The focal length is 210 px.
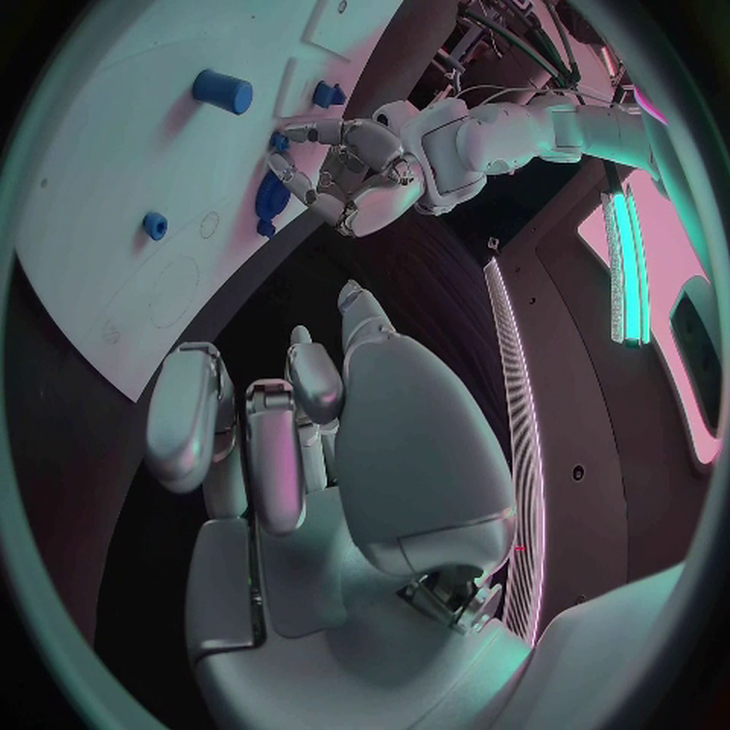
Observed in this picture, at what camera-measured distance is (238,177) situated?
154 millimetres

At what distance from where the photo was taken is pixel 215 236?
0.172m

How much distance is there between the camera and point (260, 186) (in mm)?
195

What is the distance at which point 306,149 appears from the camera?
22.7 cm

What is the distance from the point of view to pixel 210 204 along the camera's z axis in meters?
0.141

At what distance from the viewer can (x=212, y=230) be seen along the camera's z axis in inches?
6.39

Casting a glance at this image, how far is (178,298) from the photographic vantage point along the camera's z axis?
0.521 ft

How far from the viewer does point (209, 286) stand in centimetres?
20.3

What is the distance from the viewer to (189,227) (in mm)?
131
